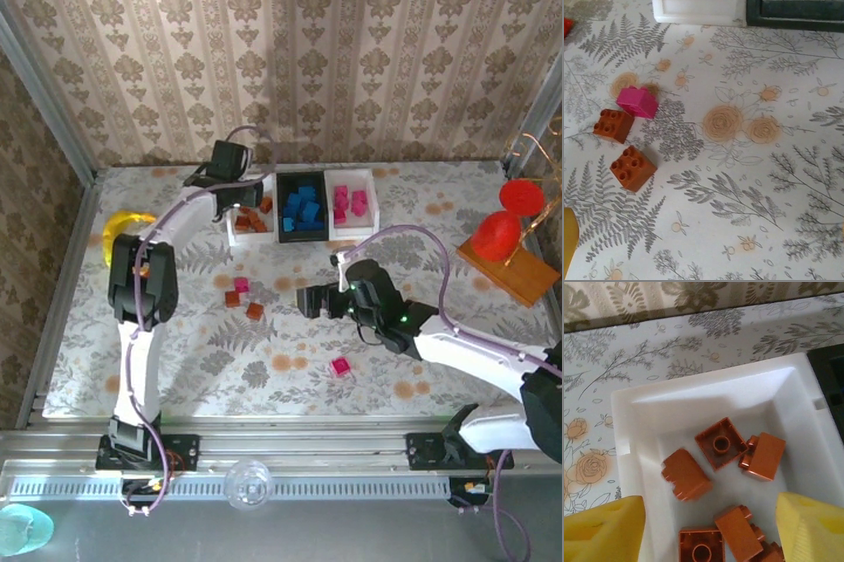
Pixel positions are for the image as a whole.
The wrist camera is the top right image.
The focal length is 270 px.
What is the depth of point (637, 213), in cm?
25.3
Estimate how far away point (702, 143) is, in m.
0.264
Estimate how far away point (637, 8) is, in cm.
40.8
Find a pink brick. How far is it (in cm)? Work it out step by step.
Location: (638, 101)
Opposite edges: (620, 91), (656, 110)
Span in the image = sqrt((656 - 620)^2 + (110 - 91)^2) = 41 px
Physical span ≈ 4.3 cm
Depth = focal length * physical span / span in the image = 270 * 4.3 / 41 = 28.3 cm
